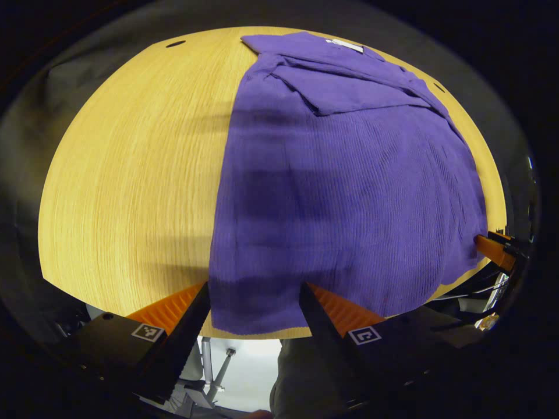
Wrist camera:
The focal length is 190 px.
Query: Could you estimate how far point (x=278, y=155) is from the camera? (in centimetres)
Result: 16.2 cm.
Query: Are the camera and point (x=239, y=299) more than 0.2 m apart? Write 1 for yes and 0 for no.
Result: 0
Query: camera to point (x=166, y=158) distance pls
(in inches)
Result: 5.9 in.
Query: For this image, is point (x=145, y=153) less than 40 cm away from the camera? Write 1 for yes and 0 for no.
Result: 1
